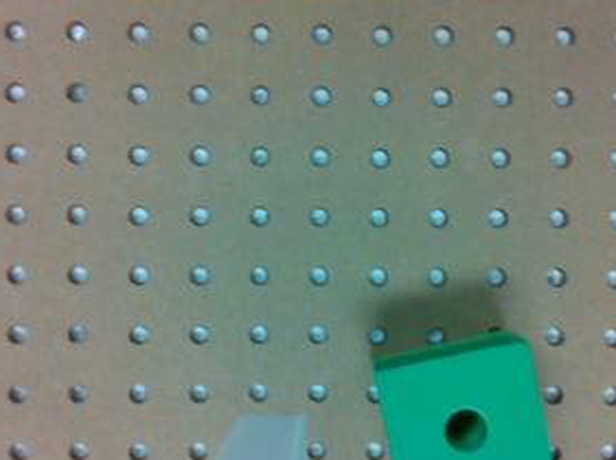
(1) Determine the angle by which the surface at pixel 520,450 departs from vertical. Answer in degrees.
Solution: About 88°
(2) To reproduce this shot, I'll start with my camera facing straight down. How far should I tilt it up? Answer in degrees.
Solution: About 2°
